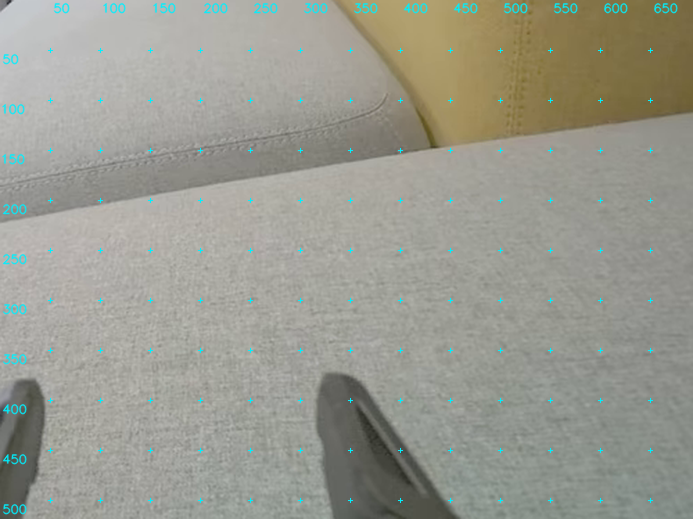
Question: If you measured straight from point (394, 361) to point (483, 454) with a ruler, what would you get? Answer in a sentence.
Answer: The vector from point (394, 361) to point (483, 454) has a length of 4.3 centimetres.

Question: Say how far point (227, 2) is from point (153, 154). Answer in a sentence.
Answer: distance from point (227, 2) to point (153, 154) is roughly 37.1 centimetres

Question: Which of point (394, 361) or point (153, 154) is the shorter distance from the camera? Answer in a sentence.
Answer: In this photo, of point (394, 361) and point (153, 154), the one closer to the camera is point (394, 361).

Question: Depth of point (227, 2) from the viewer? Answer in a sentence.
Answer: Seen from the camera, point (227, 2) lies at a depth of 83.9 centimetres.

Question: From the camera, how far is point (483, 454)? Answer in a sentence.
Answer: The range from the camera to point (483, 454) is 18.8 centimetres.

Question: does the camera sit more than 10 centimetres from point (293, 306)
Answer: Yes.

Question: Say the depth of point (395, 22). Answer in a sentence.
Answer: The range from the camera to point (395, 22) is 72.8 centimetres.

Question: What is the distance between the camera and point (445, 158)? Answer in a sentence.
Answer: The depth of point (445, 158) is 37.9 centimetres.

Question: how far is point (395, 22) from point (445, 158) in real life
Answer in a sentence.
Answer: Point (445, 158) and point (395, 22) sit about 39.1 centimetres from each other.

